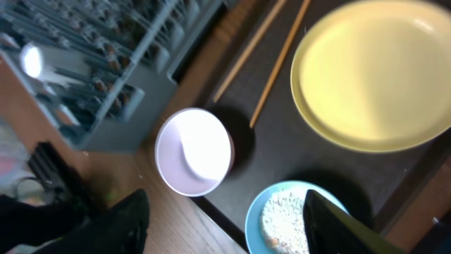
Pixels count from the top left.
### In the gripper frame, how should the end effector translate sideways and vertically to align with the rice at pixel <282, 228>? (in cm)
7 cm right, 16 cm down

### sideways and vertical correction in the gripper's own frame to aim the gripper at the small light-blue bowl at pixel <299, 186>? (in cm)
9 cm right, 11 cm down

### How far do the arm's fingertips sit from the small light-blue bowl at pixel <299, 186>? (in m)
roughly 0.21 m

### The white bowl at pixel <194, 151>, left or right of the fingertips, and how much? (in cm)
5 cm left

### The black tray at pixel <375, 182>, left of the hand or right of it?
right

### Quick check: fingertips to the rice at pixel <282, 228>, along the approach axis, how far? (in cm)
roughly 14 cm

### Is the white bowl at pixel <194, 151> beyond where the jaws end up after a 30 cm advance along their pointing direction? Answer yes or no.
no

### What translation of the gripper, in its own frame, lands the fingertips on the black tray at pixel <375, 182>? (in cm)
18 cm right, 10 cm down, 15 cm forward

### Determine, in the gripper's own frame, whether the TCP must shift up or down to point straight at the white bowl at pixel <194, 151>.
down

